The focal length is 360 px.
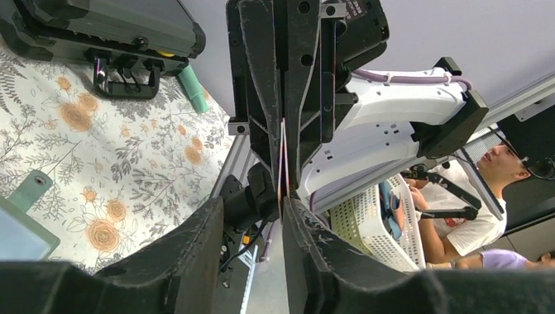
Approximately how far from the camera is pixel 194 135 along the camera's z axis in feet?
2.239

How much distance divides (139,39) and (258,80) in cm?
40.6

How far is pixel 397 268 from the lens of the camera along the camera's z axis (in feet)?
3.064

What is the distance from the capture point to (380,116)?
1.397ft

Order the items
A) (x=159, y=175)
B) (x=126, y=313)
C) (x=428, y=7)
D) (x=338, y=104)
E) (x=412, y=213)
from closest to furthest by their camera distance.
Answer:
(x=126, y=313), (x=338, y=104), (x=159, y=175), (x=428, y=7), (x=412, y=213)

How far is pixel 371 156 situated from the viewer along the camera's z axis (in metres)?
0.532

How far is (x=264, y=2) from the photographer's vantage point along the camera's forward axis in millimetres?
222

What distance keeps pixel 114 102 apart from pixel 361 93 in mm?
377

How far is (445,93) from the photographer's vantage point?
44.6 centimetres

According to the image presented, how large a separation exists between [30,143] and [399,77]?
437mm

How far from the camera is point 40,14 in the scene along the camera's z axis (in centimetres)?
39.9

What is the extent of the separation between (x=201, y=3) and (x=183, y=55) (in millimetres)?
164

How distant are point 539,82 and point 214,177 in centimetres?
67.7

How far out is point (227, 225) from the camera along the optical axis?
58.6 cm

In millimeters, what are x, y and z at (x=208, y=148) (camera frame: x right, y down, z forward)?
(-139, -17, 702)

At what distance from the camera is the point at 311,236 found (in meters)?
0.098

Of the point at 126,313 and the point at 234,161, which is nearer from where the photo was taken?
the point at 126,313

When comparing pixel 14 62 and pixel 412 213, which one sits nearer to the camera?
pixel 14 62

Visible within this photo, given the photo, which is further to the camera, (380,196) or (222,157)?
(380,196)

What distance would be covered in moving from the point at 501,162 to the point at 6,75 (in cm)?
140.1

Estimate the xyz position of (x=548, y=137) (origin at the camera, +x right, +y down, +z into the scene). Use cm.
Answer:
(65.7, -4.7, 89.0)

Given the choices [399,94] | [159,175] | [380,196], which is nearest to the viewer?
[399,94]

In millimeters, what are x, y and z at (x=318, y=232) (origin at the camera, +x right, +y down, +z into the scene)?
(11, 22, 102)
